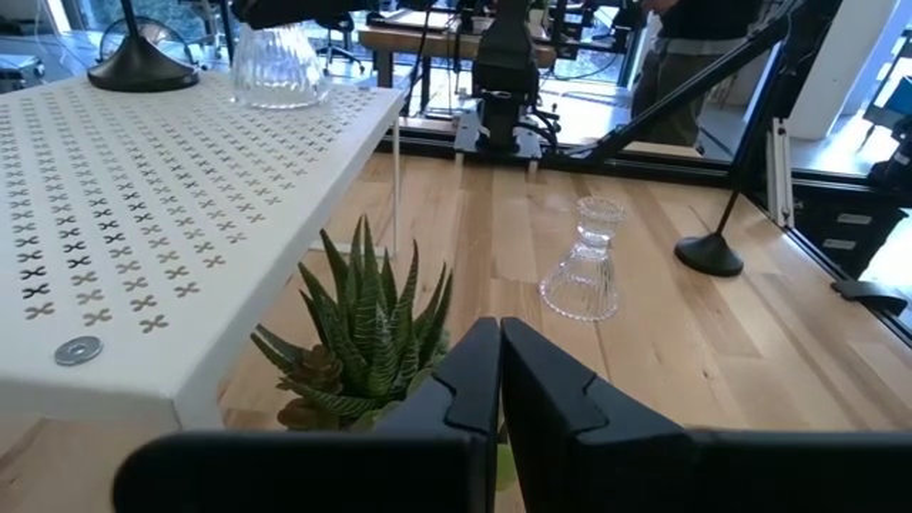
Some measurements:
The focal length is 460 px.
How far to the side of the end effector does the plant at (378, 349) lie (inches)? 1.9 in to the left
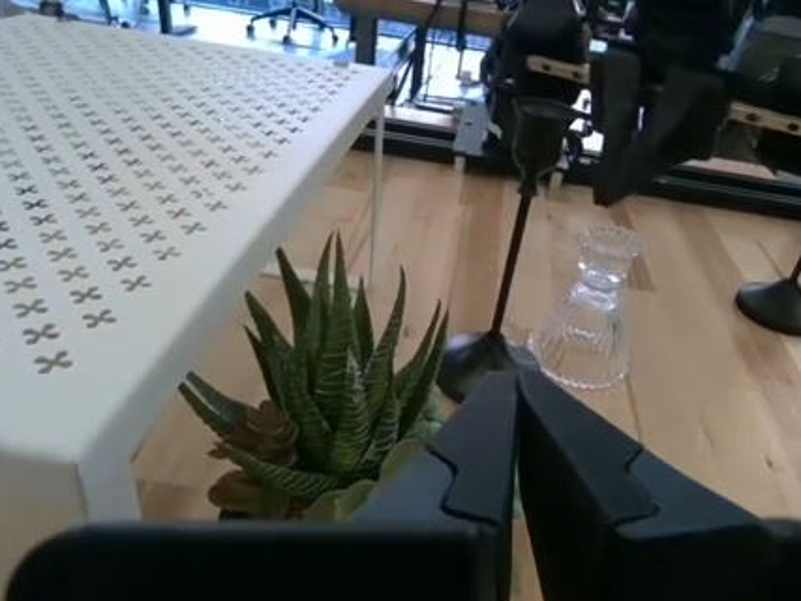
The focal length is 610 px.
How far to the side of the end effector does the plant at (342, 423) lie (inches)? 2.0 in to the left
